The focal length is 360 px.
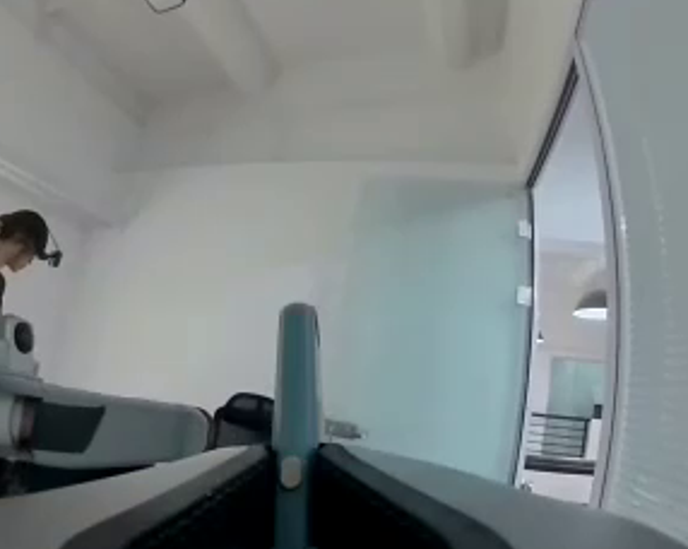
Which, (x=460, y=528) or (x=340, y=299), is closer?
(x=460, y=528)

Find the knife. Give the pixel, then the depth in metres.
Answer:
(297, 446), 0.108 metres

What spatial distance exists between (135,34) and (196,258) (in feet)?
6.14

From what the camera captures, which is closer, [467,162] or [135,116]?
[467,162]

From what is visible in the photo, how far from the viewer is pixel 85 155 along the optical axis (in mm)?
2400

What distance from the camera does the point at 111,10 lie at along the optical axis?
198.7 centimetres

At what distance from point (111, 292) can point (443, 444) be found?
240.3cm

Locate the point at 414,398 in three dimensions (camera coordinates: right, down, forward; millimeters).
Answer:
(343, 587, 1676)

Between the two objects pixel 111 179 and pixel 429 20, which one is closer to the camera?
pixel 429 20

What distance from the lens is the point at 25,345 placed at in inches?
6.06

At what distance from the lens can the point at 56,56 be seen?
2037 millimetres

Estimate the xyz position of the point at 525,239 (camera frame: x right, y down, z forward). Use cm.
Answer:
(92.7, -17.4, 177.0)

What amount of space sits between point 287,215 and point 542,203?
1.45 metres

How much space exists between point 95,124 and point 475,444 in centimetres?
346.7

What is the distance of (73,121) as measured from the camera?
2.27 metres

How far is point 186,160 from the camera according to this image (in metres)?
2.57

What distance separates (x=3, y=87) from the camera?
1.68 m

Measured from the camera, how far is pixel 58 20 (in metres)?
1.96
